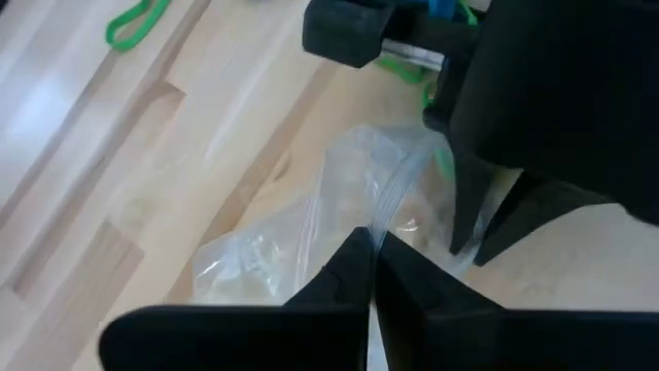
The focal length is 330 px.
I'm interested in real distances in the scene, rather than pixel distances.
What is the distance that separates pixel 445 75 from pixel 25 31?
1.192 feet

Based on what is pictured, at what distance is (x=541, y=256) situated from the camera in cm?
15.7

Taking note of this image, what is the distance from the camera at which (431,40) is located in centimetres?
11.0

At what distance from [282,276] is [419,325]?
0.135m

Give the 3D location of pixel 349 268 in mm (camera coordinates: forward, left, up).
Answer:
(75, -4, -18)

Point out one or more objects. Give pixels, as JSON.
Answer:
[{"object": "clear bag", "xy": [350, 196]}]

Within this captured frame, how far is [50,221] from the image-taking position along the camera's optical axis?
0.238 meters

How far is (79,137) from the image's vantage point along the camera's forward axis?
247mm

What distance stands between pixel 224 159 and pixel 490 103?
6.96 inches

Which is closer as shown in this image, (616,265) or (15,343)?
(616,265)

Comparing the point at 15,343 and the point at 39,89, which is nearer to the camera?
the point at 15,343

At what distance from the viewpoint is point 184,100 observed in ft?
0.751

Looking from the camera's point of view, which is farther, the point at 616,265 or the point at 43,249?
the point at 43,249

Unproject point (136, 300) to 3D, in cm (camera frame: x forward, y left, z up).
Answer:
(20.7, 12.3, -7.0)

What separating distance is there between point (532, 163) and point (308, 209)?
5.34 inches

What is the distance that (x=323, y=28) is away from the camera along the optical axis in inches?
4.58

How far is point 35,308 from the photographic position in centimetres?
22.5

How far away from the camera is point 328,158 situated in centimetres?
19.4
